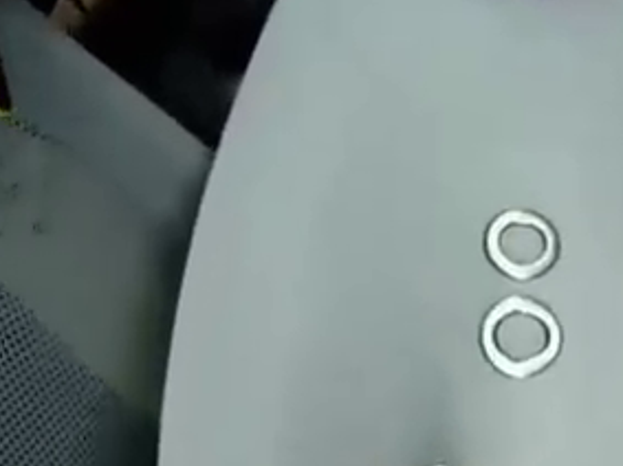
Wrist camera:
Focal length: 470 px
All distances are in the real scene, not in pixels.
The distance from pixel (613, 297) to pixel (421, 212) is 4.0 in.
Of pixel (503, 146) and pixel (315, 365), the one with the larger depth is pixel (503, 146).
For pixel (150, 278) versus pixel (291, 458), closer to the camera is pixel (291, 458).
